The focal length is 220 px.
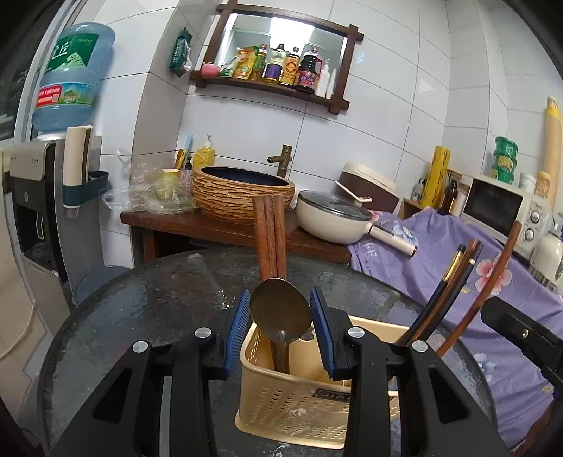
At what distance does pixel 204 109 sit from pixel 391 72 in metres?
1.026

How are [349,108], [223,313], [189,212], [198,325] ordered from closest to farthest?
1. [223,313]
2. [198,325]
3. [189,212]
4. [349,108]

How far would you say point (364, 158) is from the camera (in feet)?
3.365

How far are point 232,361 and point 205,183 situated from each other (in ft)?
2.086

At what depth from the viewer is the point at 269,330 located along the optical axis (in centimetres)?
13.0

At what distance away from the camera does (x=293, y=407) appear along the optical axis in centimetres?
11.3

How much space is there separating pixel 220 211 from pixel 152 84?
539 mm

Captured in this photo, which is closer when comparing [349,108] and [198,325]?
[198,325]

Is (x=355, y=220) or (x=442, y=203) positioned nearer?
(x=355, y=220)

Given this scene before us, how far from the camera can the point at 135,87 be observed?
0.465m

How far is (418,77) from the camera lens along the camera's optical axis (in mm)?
822

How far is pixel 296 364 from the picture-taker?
0.590 feet

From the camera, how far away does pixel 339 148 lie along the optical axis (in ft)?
3.281

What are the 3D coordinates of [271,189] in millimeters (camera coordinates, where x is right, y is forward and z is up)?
(-30, 653, 144)

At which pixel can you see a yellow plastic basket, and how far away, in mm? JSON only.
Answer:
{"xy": [292, 404], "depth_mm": 111}

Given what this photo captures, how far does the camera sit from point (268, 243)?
0.503ft

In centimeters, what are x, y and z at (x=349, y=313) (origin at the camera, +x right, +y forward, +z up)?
(14.0, 40.7, -15.7)

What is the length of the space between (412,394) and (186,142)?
1.087 m
